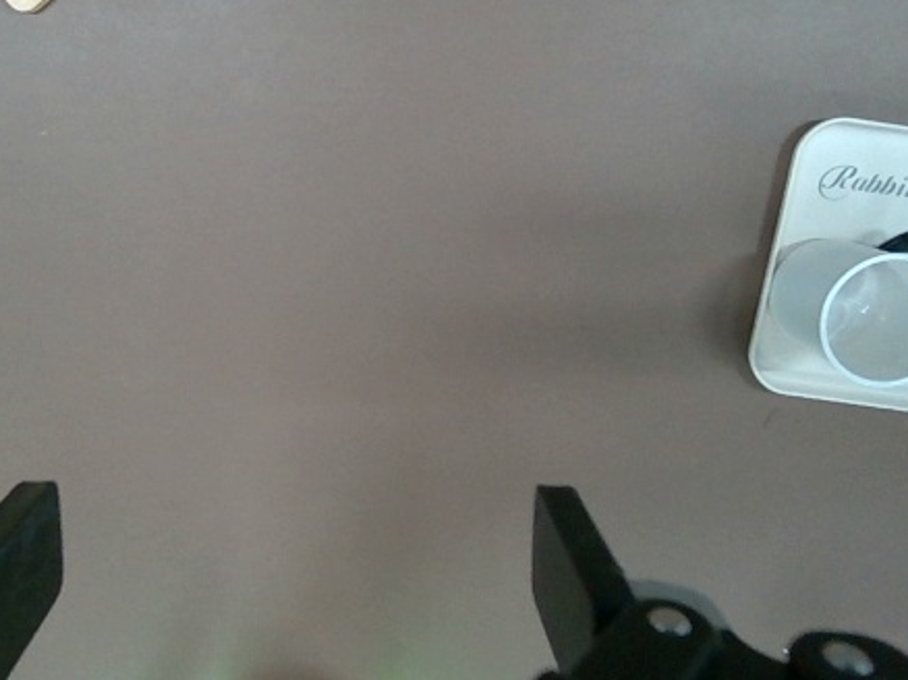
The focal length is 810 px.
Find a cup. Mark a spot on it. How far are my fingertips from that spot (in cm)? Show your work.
Where the fingertips would meet: pixel (296, 530), depth ≈ 16.4 cm
Cup: pixel (875, 309), depth ≈ 62.4 cm
Forward = object depth - fingertip depth = 62.4 - 16.4 = 46.0 cm
Right of the fingertips ≈ 42.5 cm
Down from the fingertips ≈ 0.3 cm
Total distance = sqrt(forward^2 + right^2 + down^2) = sqrt(46.0^2 + 42.5^2 + 0.3^2) = 62.6 cm
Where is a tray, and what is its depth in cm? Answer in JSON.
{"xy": [867, 181], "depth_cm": 61.7}
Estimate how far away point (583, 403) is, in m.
0.652
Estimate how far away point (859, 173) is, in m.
0.616
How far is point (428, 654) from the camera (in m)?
0.690
